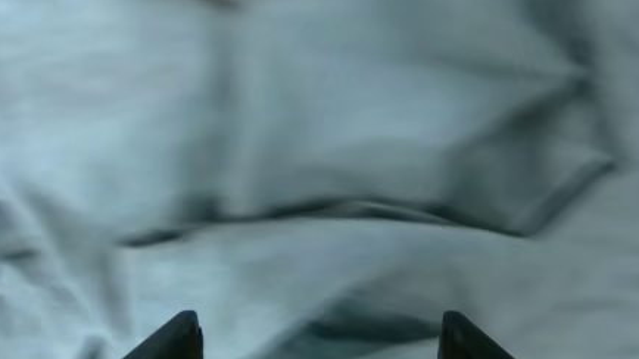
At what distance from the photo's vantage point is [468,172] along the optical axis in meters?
0.147

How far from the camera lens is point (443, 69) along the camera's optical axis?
0.441 ft

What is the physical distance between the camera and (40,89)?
4.59 inches

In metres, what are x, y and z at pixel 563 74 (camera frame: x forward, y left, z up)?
(0.142, -0.074, 0.032)

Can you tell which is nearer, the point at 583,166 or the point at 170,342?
the point at 170,342

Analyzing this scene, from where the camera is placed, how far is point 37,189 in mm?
124

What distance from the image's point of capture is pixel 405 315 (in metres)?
0.157

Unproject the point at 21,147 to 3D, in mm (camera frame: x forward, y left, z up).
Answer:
(120, 75, 8)

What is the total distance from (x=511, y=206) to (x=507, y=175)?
0.011 meters

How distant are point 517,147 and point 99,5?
0.406 ft

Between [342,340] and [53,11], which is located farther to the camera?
[342,340]

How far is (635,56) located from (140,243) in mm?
158

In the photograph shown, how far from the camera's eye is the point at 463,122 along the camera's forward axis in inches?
5.56

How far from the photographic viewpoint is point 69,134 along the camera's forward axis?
121mm

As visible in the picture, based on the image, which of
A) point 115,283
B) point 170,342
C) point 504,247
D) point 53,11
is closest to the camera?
point 170,342

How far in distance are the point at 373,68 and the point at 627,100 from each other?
0.279 ft

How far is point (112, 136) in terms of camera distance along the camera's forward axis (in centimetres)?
12.3

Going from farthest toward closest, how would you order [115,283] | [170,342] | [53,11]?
[115,283]
[53,11]
[170,342]

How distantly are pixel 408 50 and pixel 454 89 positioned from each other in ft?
0.060

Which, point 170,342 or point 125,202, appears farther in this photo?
point 125,202

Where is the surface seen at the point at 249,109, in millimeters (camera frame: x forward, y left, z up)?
(128, 19, 19)

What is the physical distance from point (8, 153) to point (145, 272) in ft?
0.154

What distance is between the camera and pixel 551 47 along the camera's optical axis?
0.454 feet
